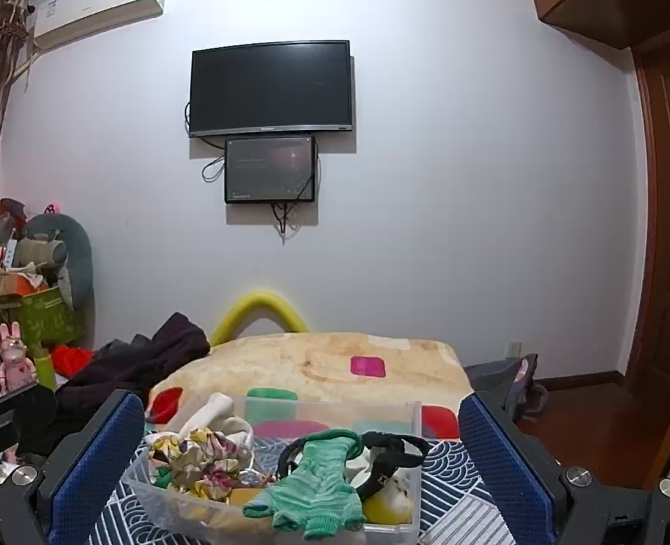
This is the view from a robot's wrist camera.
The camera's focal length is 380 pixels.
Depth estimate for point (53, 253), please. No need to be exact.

about 58 in

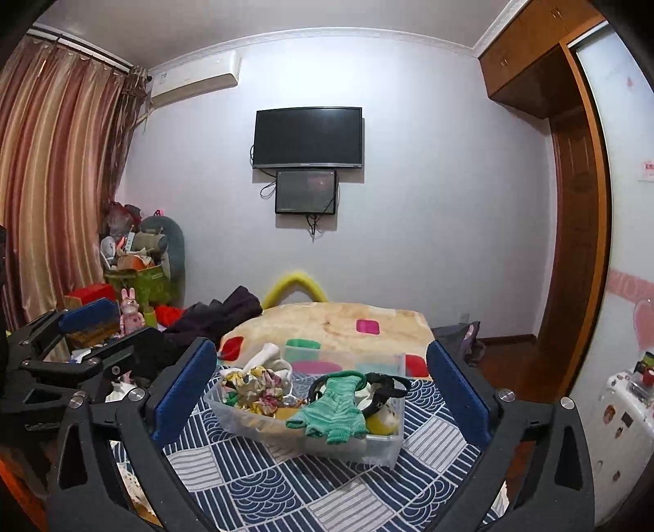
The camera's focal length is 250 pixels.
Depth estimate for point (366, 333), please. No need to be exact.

about 34 in

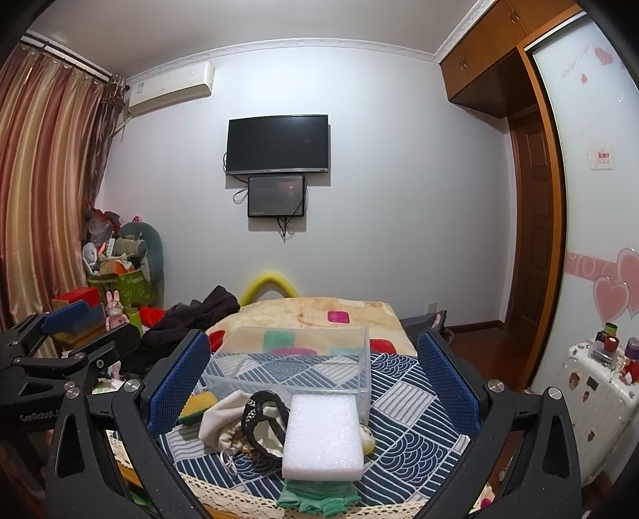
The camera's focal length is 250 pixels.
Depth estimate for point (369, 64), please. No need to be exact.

about 59 in

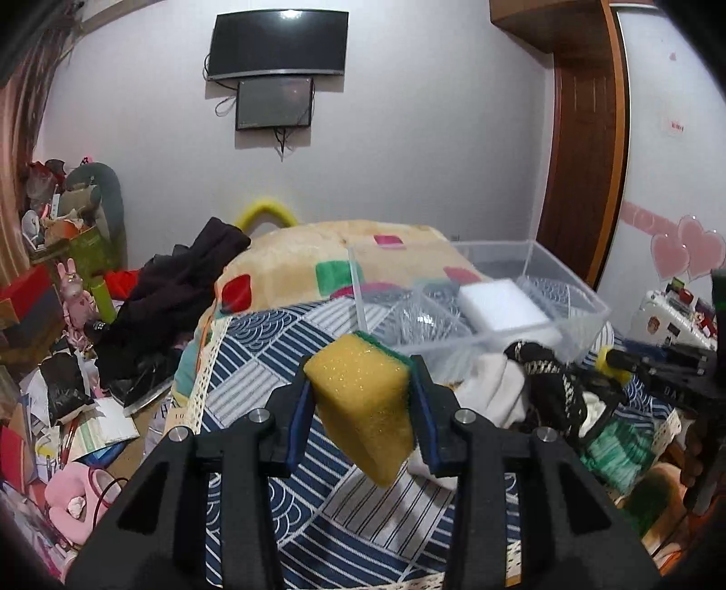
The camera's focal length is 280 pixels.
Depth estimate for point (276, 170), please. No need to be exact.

about 54 in

